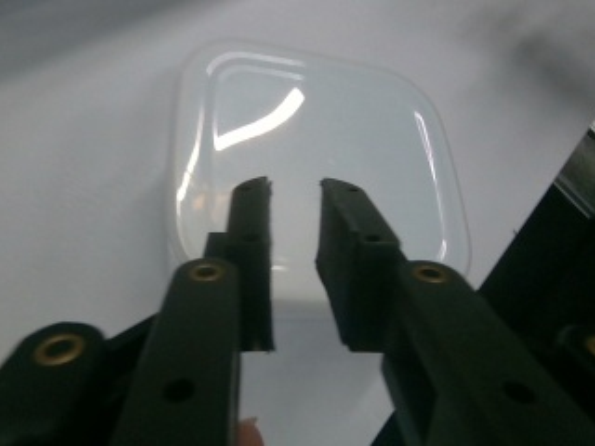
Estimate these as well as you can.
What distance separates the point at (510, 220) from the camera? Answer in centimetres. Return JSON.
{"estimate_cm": 28.8}
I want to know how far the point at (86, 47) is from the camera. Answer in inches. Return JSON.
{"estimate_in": 8.7}
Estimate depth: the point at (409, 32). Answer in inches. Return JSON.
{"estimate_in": 13.0}
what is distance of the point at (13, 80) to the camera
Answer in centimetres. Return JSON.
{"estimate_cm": 19.7}
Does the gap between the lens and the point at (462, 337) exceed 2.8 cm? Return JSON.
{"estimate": true}
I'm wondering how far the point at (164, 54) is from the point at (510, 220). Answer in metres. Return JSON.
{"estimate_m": 0.252}
